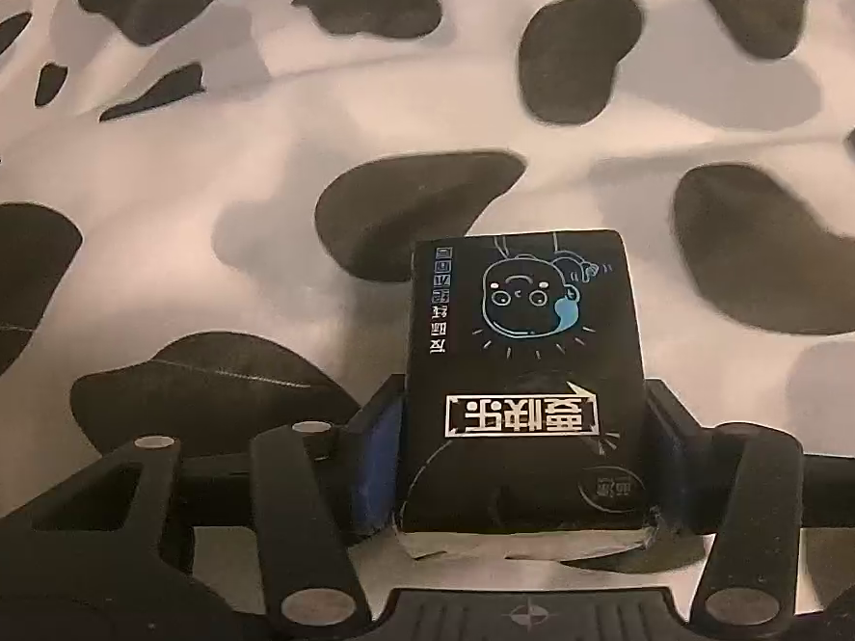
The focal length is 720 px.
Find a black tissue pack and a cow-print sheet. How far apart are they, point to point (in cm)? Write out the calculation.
Black tissue pack: pixel (530, 388), depth ≈ 12.9 cm
Cow-print sheet: pixel (149, 167), depth ≈ 19.6 cm
Offset across the image ≈ 12.5 cm
Depth offset = 19.6 - 12.9 = 6.7 cm
Total distance = √(offset across the image² + depth offset²) = √(12.5² + 6.7²) = 14.2 cm
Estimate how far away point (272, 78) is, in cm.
22.7
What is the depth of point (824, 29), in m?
0.29
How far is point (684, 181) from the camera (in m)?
0.23
